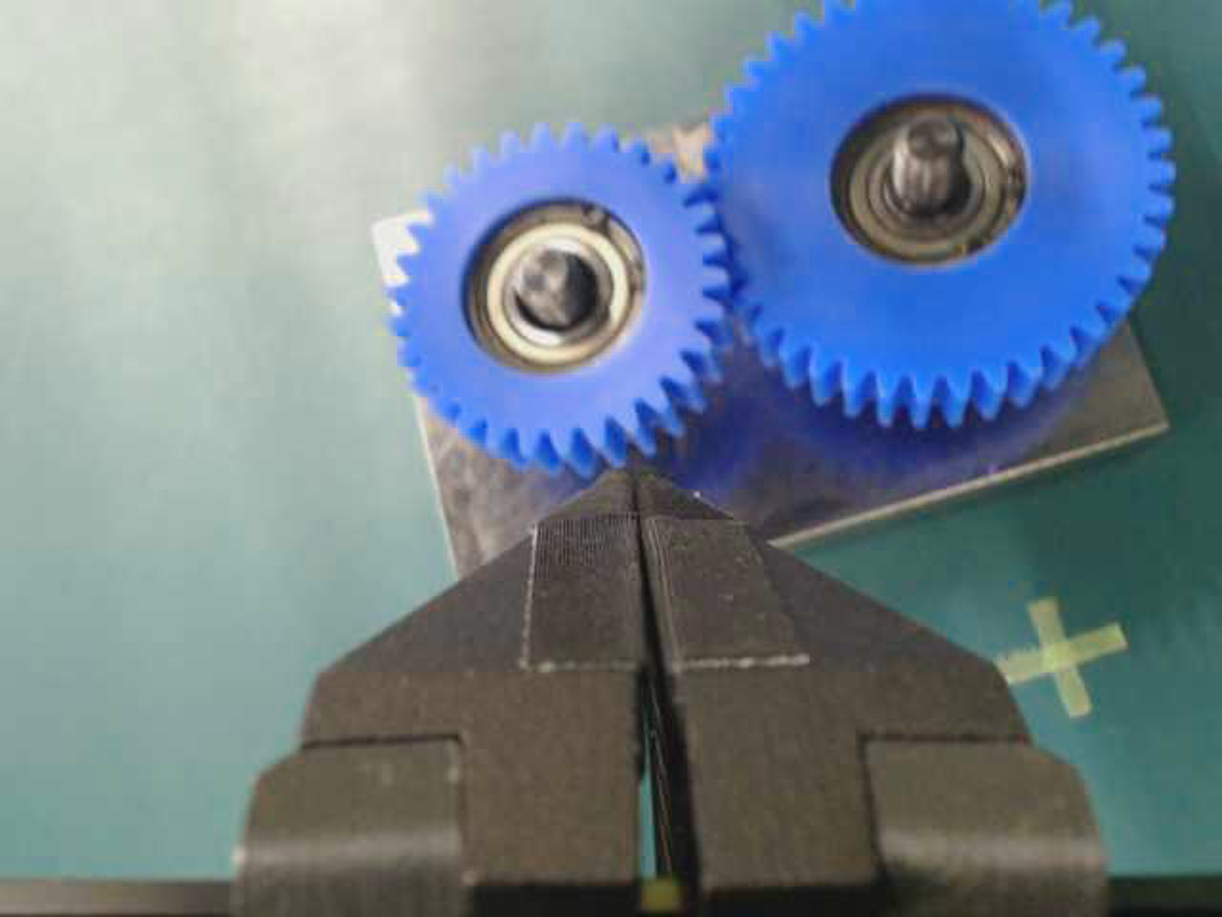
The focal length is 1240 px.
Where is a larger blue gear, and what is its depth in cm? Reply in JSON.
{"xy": [986, 329], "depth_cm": 21.0}
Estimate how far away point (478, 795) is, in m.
0.082
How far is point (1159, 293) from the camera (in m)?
0.263
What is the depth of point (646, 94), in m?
0.299
